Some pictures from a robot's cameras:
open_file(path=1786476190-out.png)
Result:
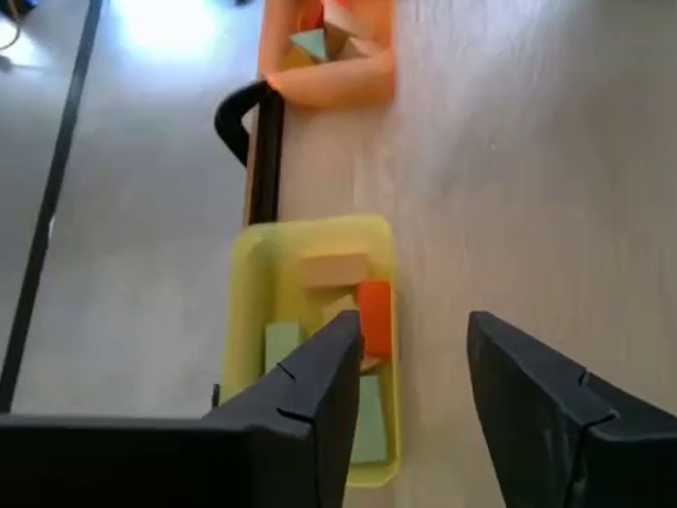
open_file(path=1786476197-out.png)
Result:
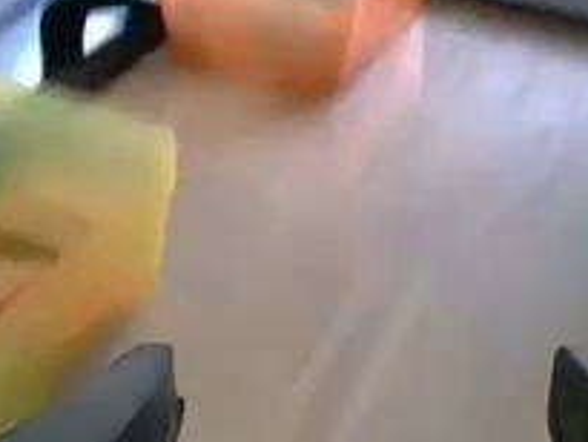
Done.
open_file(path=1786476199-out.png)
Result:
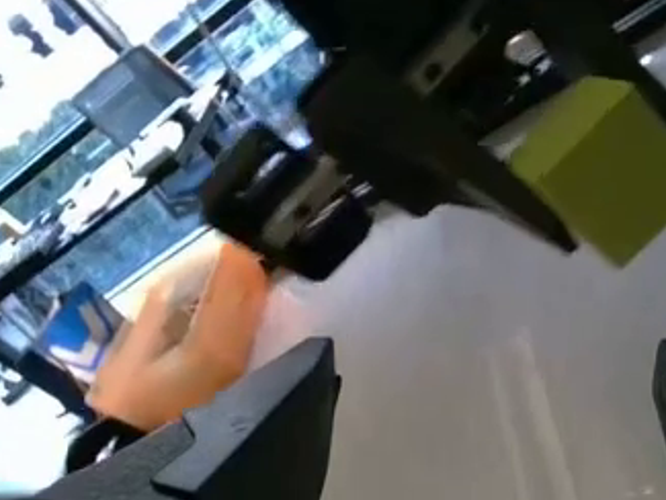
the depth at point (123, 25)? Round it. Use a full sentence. From where the picture was taken, point (123, 25) is about 3.3 m away.
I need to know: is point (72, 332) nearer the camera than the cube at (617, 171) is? no
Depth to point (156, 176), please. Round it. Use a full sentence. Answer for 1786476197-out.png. Along the camera's viewing axis, point (156, 176) is 0.4 m out.
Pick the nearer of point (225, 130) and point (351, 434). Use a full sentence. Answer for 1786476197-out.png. Between point (225, 130) and point (351, 434), the one that comes first in depth is point (351, 434).
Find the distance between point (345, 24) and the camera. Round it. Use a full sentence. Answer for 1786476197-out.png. Point (345, 24) appears at a camera distance of 0.5 m.
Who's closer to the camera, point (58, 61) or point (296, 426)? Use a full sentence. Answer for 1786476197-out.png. Between point (58, 61) and point (296, 426), the lens is nearest to point (296, 426).
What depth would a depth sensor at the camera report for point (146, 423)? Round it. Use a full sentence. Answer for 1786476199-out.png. Measured from the camera, point (146, 423) is 0.6 m away.
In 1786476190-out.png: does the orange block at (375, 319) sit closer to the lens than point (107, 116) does yes
